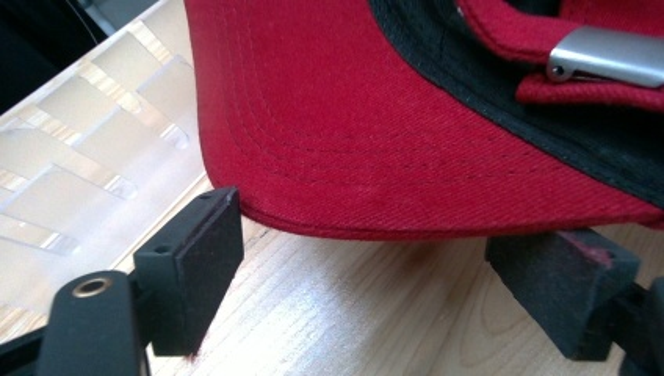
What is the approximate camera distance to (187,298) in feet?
0.22

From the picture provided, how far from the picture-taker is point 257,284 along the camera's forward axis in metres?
0.17

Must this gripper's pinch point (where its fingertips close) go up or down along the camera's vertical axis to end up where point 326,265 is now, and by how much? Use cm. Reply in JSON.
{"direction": "down", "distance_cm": 3.0}

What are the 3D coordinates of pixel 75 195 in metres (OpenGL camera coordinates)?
(-0.126, -0.002, -0.164)

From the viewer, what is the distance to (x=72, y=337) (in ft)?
0.16

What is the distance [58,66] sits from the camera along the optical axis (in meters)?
1.18

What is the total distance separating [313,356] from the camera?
0.463 ft

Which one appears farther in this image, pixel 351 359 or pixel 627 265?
pixel 351 359

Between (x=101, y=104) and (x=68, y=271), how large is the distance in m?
0.10

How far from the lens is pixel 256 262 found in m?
0.17

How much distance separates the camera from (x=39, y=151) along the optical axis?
7.88 inches

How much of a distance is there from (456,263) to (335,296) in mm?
54

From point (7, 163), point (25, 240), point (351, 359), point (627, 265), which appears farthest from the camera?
point (7, 163)

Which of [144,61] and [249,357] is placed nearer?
[249,357]

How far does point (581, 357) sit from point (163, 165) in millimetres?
196

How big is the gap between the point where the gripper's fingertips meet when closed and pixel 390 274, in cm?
5.2

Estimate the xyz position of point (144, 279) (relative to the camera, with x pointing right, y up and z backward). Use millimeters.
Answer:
(-36, -17, -64)

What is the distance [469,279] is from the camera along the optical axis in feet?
0.46

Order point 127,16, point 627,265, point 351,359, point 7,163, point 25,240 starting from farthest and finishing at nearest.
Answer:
1. point 127,16
2. point 7,163
3. point 25,240
4. point 351,359
5. point 627,265

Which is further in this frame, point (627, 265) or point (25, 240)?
point (25, 240)

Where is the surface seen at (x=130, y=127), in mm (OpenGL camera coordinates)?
(-102, 31, -168)

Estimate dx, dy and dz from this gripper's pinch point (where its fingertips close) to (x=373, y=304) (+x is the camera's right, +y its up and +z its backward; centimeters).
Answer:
(0.8, -4.4, -3.3)

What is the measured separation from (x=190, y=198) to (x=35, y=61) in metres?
1.35

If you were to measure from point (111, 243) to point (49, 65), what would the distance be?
4.401ft

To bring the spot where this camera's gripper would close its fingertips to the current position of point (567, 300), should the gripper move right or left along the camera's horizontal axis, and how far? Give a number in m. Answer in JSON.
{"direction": "right", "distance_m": 0.039}

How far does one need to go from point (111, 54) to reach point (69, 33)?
1.52 metres

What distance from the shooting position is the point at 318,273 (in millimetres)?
160
